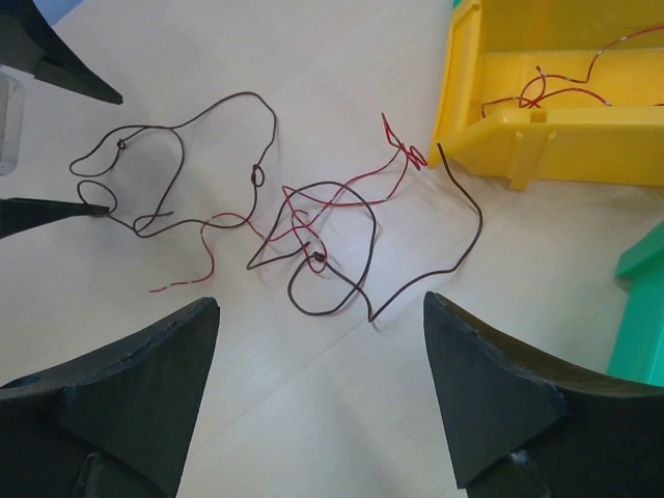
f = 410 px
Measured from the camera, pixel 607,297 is 22.9 cm away.
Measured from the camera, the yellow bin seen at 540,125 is 19.2 cm away.
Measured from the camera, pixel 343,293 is 27.3 cm away.
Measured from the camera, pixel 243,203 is 31.8 cm away.
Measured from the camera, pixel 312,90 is 33.5 cm away.
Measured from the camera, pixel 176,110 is 37.2 cm away.
